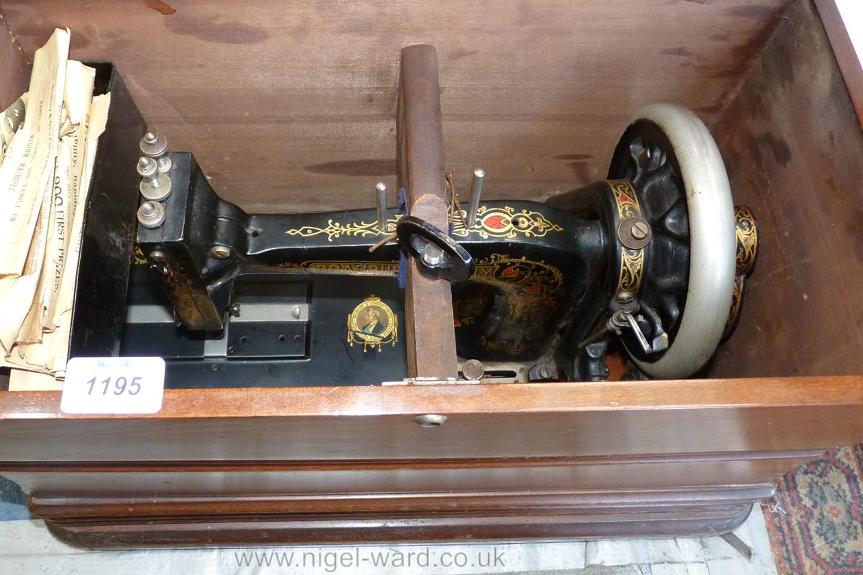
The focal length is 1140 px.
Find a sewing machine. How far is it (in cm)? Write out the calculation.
Pixel: (362, 262)
Edge pixels: (81, 277), (755, 252)
Size in pixels = √((755 − 81)² + (277 − 252)²) = 674 px
Actual size ≈ 39.0 cm
Depth = focal length × actual size ÷ size in pixels = 1140 × 39.0 ÷ 674 = 66.0 cm
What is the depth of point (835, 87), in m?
0.659
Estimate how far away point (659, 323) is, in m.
0.648
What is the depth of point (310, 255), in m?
0.651
